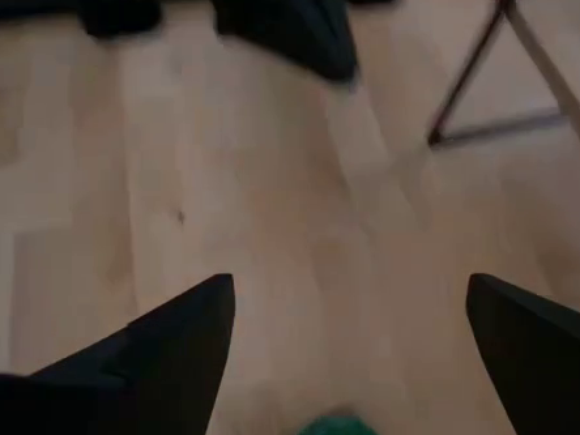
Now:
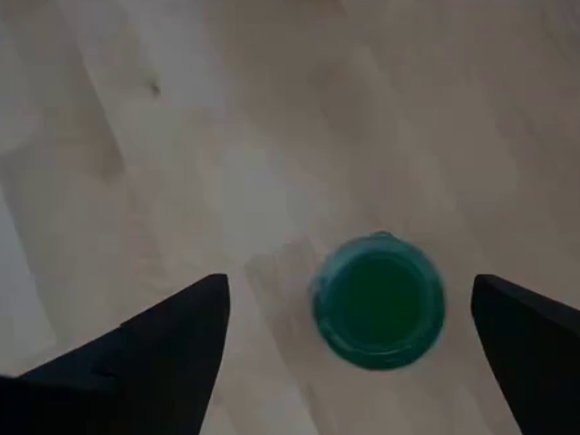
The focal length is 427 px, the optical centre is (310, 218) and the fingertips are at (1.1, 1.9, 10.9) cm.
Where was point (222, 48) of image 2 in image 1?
[246, 200]
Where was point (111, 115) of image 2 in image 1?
[136, 225]
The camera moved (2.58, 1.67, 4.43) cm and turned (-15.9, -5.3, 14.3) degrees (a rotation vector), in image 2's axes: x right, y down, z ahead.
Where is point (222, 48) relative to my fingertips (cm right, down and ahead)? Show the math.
In image 1: (246, 200)
Lens distortion: small
Corrected for the turn = (246, 200) rotated by (15.9, 5.3, -14.3) degrees = (266, 91)
Disparity in x = 266 - 222 = 44 px
Pixels from centre = 266 - 310 = -44 px
Depth = (focal length × move right - pixels from centre × move ahead) / disparity = (427 × 2.58 - (-44) × 4.43) / 44 = (1101.66 - (-194.92)) / 44 = 1296.58 / 44 = 29.5 cm
Right of the camera = (x - centre x) × depth / focal length = (222 - 310) × 29.5 / 427 = -6.1 cm
Down from the camera = (y - centre y) × depth / focal length = (48 - 218) × 29.5 / 427 = -11.7 cm
From the fingertips = (right, down, depth) - fingertips = (-6.1, -11.7, 29.5) - (1.1, 1.9, 10.9) = (-7.2, -13.6, 18.6) cm
If I closed now, would that point be between the fingertips? no
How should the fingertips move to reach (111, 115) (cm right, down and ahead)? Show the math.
In image 1: (136, 225)
Lens distortion: small
Corrected for the turn = (136, 225) rotated by (15.9, 5.3, -14.3) degrees = (170, 145)
Disparity in x = 170 - 111 = 59 px
Pixels from centre = 170 - 310 = -140 px
Depth = (focal length × move right - pixels from centre × move ahead) / disparity = (427 × 2.58 - (-140) × 4.43) / 59 = (1101.66 - (-620.2)) / 59 = 1721.86 / 59 = 29.2 cm
Right of the camera = (x - centre x) × depth / focal length = (111 - 310) × 29.2 / 427 = -13.6 cm
Down from the camera = (y - centre y) × depth / focal length = (115 - 218) × 29.2 / 427 = -7.0 cm
From the fingertips = (right, down, depth) - fingertips = (-13.6, -7.0, 29.2) - (1.1, 1.9, 10.9) = (-14.7, -8.9, 18.3) cm
If I closed now, would that point be between the fingertips? no
